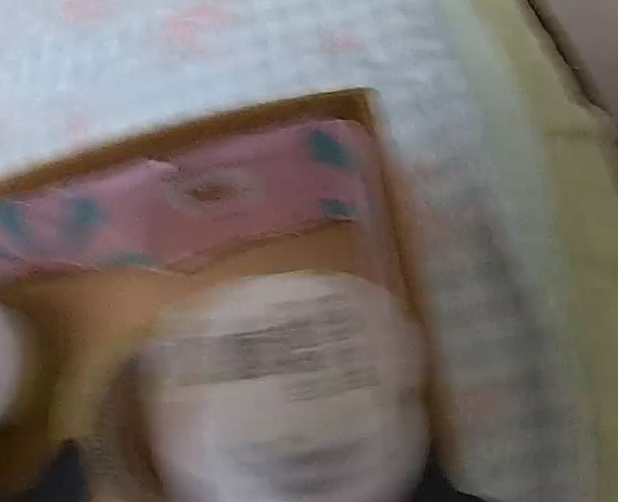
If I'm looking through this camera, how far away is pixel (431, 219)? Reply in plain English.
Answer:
Pixel (431, 219) appears at a camera distance of 23.4 cm.
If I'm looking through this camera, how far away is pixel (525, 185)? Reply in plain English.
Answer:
Pixel (525, 185) appears at a camera distance of 22.6 cm.
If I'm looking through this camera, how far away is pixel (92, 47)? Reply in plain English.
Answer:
Pixel (92, 47) appears at a camera distance of 29.5 cm.
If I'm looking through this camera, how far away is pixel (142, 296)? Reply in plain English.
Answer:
Pixel (142, 296) appears at a camera distance of 23.1 cm.
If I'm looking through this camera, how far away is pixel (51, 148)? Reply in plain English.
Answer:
Pixel (51, 148) appears at a camera distance of 27.6 cm.
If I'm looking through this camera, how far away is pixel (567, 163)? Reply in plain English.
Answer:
Pixel (567, 163) appears at a camera distance of 23.8 cm.
